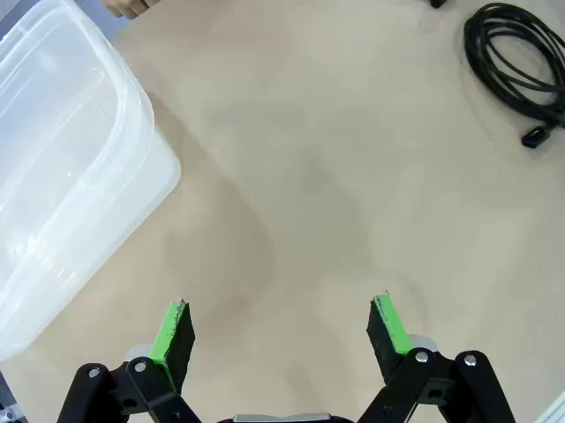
> How do the point at (x=368, y=305) and the translucent plastic tub @ (x=133, y=97) compare, which is closer to the camera?
[A] the translucent plastic tub @ (x=133, y=97) [B] the point at (x=368, y=305)
[A]
> Estimate the distance that separates the translucent plastic tub @ (x=133, y=97) and the point at (x=368, y=305).
[A] 382 mm [B] 206 mm
[B]
> Distance of the point at (x=550, y=307) relative to the point at (x=535, y=345)?
[A] 17 mm [B] 36 mm
[B]
> how far away is the point at (x=346, y=392) from the camera in this shot
[A] 220 mm [B] 396 mm
[A]
> For this image, determine the depth of the point at (x=550, y=307).
[A] 206 mm [B] 112 mm
[A]
> What distance separates the point at (x=387, y=131) from the camera?
[A] 240 mm [B] 127 mm [C] 67 mm
[A]
